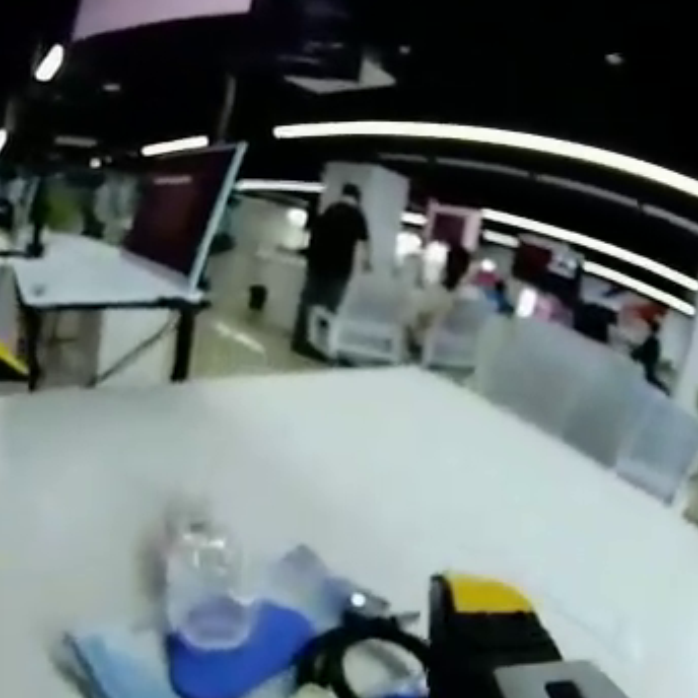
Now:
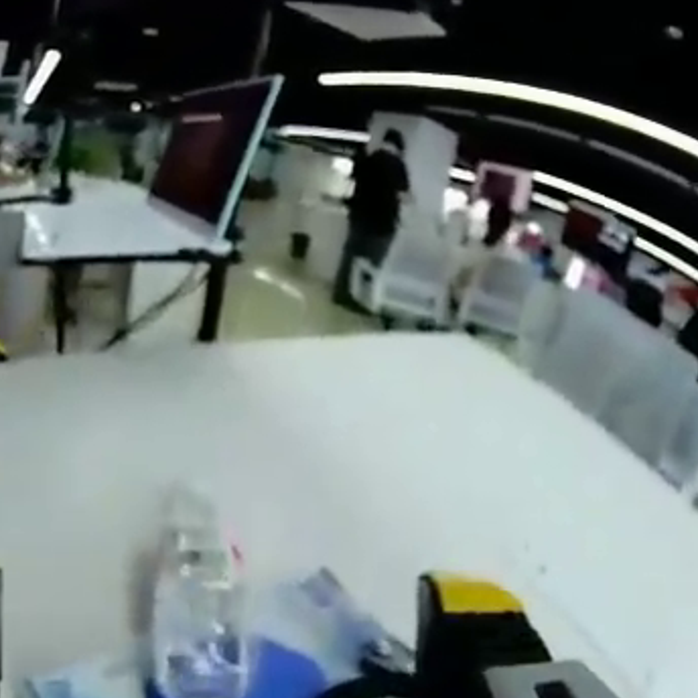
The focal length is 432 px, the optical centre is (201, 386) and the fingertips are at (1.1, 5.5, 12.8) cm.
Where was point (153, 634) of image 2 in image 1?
[167, 599]
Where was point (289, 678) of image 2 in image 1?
[284, 629]
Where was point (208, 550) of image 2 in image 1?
[212, 523]
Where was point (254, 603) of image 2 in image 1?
[248, 574]
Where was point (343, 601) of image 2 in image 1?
[321, 568]
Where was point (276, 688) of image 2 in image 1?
[275, 637]
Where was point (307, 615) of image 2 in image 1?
[292, 580]
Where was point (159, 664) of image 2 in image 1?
[175, 620]
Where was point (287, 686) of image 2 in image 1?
[283, 635]
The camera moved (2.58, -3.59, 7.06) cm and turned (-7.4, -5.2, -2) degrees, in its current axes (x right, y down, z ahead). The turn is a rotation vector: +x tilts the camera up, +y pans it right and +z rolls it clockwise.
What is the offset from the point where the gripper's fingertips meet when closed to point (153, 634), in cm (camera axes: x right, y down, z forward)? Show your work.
In image 1: (167, 599)
Lens distortion: too large to triangulate
Estimated depth: about 22.7 cm
Right of the camera: about -2.9 cm
Down from the camera: about 14.9 cm
From the fingertips = (right, down, depth) - fingertips = (-2.9, 14.9, 22.7) - (1.1, 5.5, 12.8) = (-4.0, 9.4, 9.9) cm
Between the fingers? no
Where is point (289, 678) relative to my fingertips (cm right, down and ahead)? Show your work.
In image 1: (284, 629)
Lens distortion: too large to triangulate
Estimated depth: about 20.9 cm
Right of the camera: about 5.2 cm
Down from the camera: about 17.3 cm
From the fingertips = (right, down, depth) - fingertips = (5.2, 17.3, 20.9) - (1.1, 5.5, 12.8) = (4.1, 11.8, 8.1) cm
Between the fingers? no
